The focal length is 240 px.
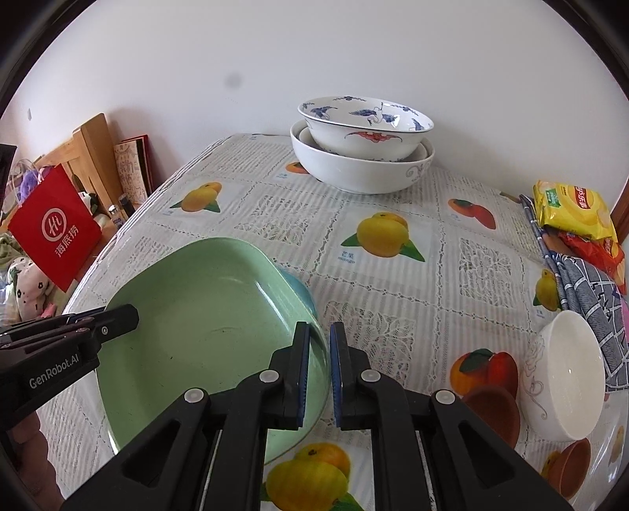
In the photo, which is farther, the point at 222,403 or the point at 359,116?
the point at 359,116

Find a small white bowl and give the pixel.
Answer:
(569,373)

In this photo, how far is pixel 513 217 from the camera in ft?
0.99

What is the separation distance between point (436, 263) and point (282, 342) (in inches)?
7.09

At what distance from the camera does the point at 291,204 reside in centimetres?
28.6

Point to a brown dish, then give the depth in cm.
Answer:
(491, 409), 12.4 cm

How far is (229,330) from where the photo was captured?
0.15 m

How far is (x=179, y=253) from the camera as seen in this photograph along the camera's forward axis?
0.492 feet

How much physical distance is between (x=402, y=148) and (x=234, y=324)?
0.25 metres

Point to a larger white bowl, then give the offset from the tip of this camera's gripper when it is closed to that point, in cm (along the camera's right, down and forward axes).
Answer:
[362,168], offset (4.4, -14.1, 10.9)

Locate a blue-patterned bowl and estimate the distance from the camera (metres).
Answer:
(365, 122), 0.339 metres

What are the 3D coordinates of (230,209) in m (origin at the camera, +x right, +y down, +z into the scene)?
(-0.110, -0.072, 0.281)

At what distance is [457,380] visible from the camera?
16.1cm

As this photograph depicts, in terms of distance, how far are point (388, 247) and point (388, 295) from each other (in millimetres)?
57

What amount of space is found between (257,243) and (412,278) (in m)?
0.16

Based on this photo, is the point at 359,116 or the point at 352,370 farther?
the point at 359,116

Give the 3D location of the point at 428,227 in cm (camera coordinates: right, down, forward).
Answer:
(12.9, -4.8, 26.4)

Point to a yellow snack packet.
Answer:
[569, 208]

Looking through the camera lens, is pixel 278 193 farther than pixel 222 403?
Yes

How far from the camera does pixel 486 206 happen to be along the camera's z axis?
1.024ft

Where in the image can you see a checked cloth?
(590,298)

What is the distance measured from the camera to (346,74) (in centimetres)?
31.3

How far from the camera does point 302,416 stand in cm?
6.6
